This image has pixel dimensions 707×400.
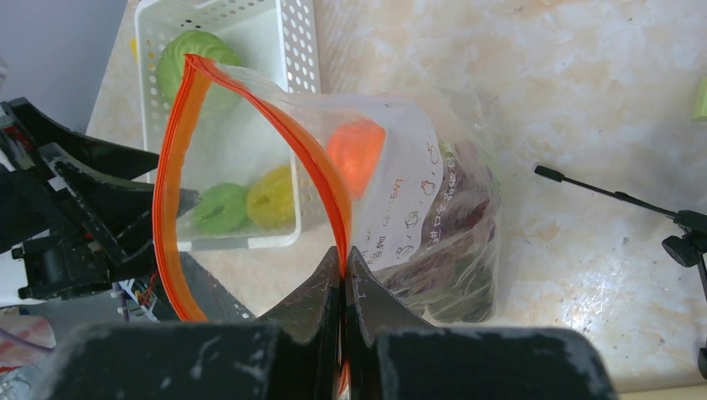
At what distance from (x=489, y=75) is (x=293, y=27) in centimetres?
19.7

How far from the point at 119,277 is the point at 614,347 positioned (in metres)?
0.575

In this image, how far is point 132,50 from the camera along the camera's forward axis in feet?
1.822

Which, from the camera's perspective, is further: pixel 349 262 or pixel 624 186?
pixel 624 186

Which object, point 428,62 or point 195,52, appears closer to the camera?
point 428,62

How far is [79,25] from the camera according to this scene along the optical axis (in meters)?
0.579

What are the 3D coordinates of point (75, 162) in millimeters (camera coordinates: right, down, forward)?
(-188, -27, 240)

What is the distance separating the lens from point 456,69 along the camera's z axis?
35.0 centimetres

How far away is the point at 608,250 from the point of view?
30.1 cm

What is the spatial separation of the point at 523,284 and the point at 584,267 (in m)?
0.051

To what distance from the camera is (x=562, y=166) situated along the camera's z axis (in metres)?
0.314

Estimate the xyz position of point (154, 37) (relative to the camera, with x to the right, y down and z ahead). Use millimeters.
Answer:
(-244, -202, 437)

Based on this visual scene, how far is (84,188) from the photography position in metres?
0.248

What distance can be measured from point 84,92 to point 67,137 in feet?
1.398

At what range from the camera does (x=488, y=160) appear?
0.339 metres

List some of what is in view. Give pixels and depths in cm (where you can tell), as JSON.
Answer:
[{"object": "bench", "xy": [584, 84], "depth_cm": 30.5}, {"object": "zipper", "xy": [171, 166]}, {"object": "zip-top bag", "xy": [418, 217]}]

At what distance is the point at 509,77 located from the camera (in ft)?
1.084

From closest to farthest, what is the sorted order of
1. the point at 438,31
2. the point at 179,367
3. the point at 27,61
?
the point at 179,367
the point at 438,31
the point at 27,61
